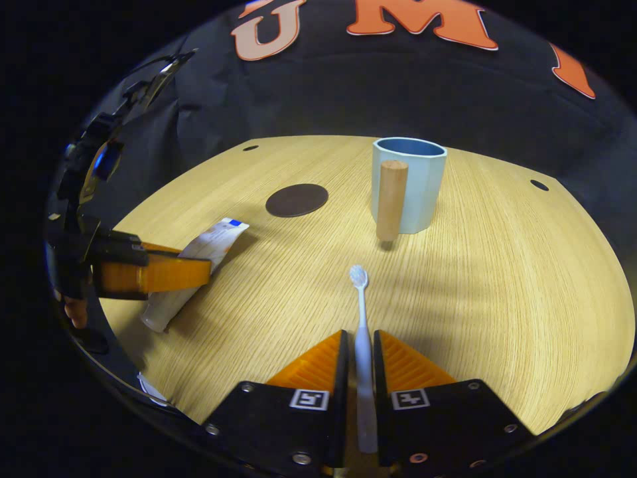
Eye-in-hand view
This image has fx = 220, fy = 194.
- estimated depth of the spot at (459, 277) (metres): 0.17
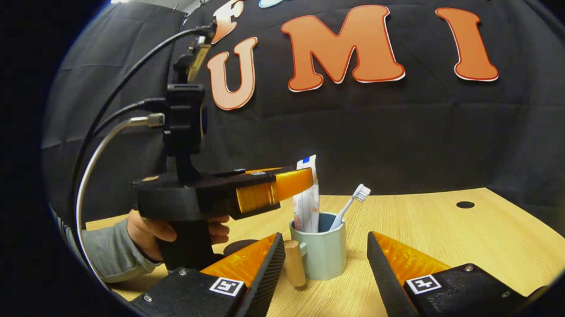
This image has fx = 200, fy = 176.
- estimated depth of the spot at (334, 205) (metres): 0.54
